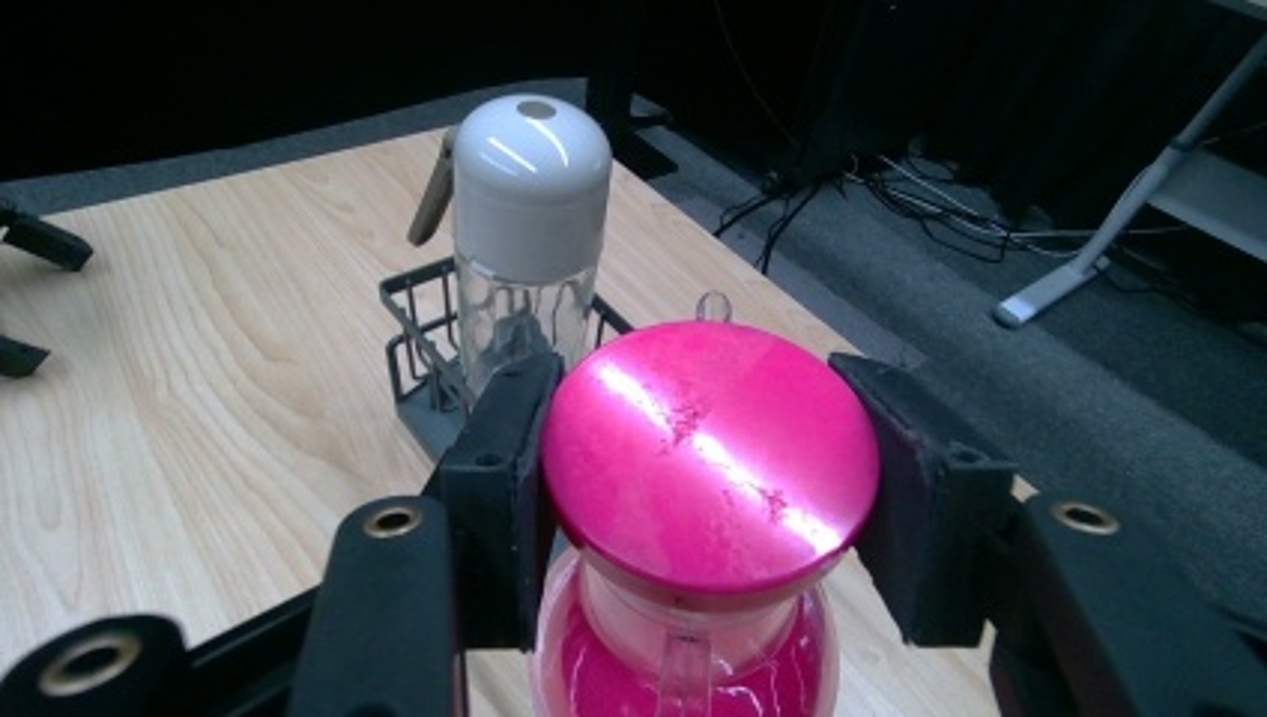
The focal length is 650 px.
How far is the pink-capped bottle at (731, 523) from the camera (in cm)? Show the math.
Actual size ≈ 3.1 cm
Edge pixels: (560, 513), (856, 532)
Apparent size = √((856 − 560)² + (532 − 513)²) = 297 px
Distance from the camera = focal length × actual size / apparent size = 650 × 3.1 / 297 = 6.8 cm
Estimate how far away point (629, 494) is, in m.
0.067
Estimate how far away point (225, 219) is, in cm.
48.9
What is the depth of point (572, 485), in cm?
7.0
